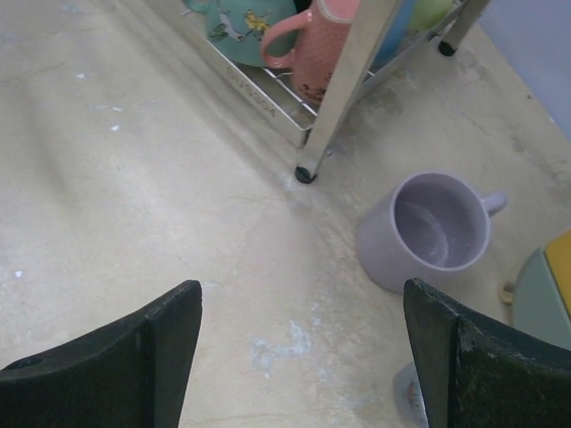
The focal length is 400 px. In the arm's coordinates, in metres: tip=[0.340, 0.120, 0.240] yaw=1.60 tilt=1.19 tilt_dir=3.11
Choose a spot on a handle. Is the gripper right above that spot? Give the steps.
Handle: at (296, 21)
Spot straight below the gripper: (266, 334)
Gap right in the image ≈ 0.012 m
Gap up in the image ≈ 0.243 m
Image right, in the arm's axes = (cos(yaw), sin(yaw)) = (cos(1.60), sin(1.60)) = (-0.029, 1.000)
Image up, in the arm's axes = (-sin(yaw), cos(yaw)) = (-1.000, -0.029)
Move = gap right * image right + gap up * image up = 0.012 * (-0.029, 1.000) + 0.243 * (-1.000, -0.029) = (-0.243, 0.005) m
New position = tip + move = (0.340, 0.120) + (-0.243, 0.005) = (0.097, 0.125) m
Distance to move = sqrt((-0.243)^2 + 0.005^2) = 0.243 m
Lined up (within 0.02 m)? 0.243 >= 0.02, so no
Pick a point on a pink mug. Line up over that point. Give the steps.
Pink mug: at (324, 25)
Spot straight below the gripper: (266, 334)
Gap right in the image ≈ 0.033 m
Gap up in the image ≈ 0.230 m
Image right, in the arm's axes = (cos(yaw), sin(yaw)) = (cos(1.60), sin(1.60)) = (-0.029, 1.000)
Image up, in the arm's axes = (-sin(yaw), cos(yaw)) = (-1.000, -0.029)
Move = gap right * image right + gap up * image up = 0.033 * (-0.029, 1.000) + 0.230 * (-1.000, -0.029) = (-0.231, 0.026) m
New position = tip + move = (0.340, 0.120) + (-0.231, 0.026) = (0.109, 0.146) m
Distance to move = sqrt((-0.231)^2 + 0.026^2) = 0.232 m
Lined up to begin with (within 0.02 m)? 0.232 >= 0.02, so no
